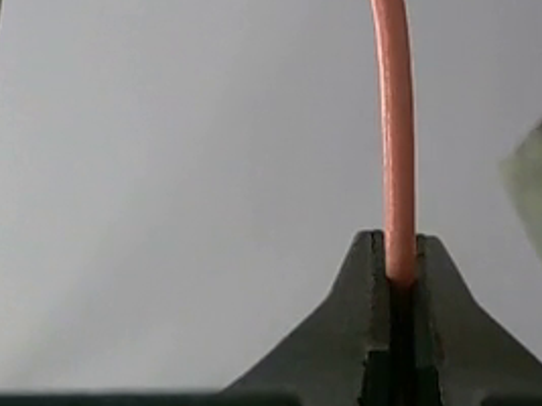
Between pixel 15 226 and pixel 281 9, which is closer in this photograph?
pixel 281 9

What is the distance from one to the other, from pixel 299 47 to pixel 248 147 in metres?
0.122

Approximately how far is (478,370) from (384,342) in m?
0.014

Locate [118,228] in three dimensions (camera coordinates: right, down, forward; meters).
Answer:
(-0.164, 0.026, 0.929)

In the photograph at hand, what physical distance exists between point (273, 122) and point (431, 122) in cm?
17.2

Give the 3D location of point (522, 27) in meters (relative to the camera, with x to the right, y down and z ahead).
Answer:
(0.266, -0.186, 0.805)

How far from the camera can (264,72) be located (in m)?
0.859

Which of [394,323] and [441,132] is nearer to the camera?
[394,323]

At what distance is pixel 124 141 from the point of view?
90.2cm

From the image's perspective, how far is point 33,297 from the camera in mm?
967

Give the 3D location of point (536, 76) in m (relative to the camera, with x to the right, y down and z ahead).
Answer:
(0.284, -0.136, 0.815)

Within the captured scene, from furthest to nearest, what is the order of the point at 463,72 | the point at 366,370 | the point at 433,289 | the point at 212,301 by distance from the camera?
the point at 212,301 > the point at 463,72 > the point at 433,289 > the point at 366,370

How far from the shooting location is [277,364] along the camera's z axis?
8.4cm

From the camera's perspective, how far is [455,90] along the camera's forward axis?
833 mm

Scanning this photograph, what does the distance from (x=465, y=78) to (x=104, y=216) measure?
0.426m

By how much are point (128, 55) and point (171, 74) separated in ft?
0.159

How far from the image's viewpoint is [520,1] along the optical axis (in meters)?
0.799

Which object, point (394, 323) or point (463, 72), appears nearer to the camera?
point (394, 323)

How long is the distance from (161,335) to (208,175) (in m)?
0.197

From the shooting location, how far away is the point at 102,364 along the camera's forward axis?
975 mm

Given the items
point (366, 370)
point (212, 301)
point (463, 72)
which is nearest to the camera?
point (366, 370)

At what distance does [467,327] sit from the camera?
0.301 feet

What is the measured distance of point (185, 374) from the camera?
0.963 m
